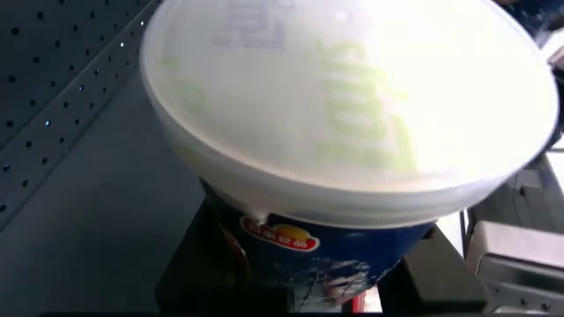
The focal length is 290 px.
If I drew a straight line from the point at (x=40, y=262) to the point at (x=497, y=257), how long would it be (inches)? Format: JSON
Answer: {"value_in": 21.0}
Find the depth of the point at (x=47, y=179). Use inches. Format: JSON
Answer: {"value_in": 10.7}
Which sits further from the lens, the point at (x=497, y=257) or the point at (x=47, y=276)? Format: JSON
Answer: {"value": "point at (x=497, y=257)"}
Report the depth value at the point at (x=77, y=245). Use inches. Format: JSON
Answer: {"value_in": 9.4}
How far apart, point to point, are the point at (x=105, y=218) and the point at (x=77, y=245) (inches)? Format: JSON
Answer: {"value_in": 1.1}
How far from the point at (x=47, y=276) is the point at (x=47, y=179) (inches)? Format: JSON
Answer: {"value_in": 3.8}
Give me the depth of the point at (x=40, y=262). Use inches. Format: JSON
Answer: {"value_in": 9.0}
